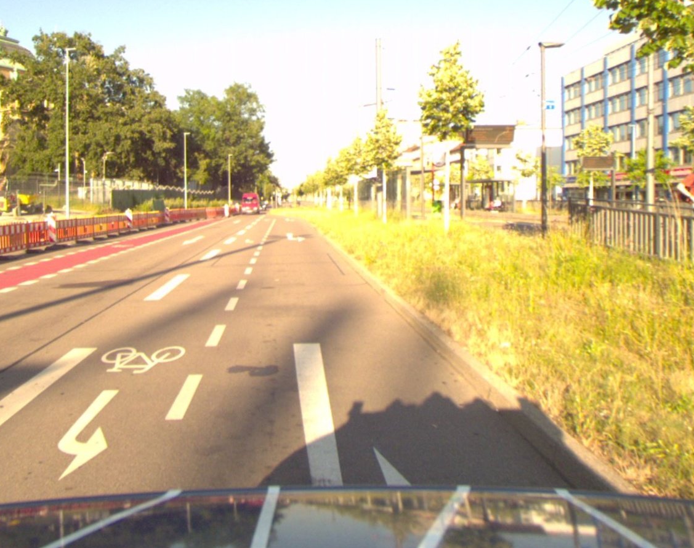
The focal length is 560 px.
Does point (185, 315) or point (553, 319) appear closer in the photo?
point (553, 319)

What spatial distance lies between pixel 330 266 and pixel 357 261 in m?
1.01

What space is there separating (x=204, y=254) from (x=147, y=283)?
569 centimetres

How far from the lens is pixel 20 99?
67175mm

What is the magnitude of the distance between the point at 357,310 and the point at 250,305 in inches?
69.0

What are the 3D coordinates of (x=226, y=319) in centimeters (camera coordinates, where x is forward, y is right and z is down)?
(793, -177, 63)

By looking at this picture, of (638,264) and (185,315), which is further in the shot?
(638,264)

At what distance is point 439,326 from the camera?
6720 mm

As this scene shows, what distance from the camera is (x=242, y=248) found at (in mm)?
18737

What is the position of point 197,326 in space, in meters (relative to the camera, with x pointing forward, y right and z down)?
(7.44, -2.05, 0.70)

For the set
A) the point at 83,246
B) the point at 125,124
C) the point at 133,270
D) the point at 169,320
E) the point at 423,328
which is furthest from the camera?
the point at 125,124

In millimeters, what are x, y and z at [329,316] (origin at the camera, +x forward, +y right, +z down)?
(7940, -307, 571)

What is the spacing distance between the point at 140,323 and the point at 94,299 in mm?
2490

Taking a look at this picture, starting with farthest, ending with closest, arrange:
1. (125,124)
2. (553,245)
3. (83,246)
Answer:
(125,124) > (83,246) > (553,245)

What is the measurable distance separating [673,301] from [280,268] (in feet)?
27.2

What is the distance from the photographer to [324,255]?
1608 centimetres

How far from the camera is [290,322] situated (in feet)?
24.9

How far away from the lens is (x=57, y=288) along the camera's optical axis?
11035mm

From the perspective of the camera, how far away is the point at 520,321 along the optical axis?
281 inches

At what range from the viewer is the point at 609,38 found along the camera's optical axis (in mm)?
5959

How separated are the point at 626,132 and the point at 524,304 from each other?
2555 inches

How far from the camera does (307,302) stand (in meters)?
8.96

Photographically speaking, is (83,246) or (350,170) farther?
(350,170)
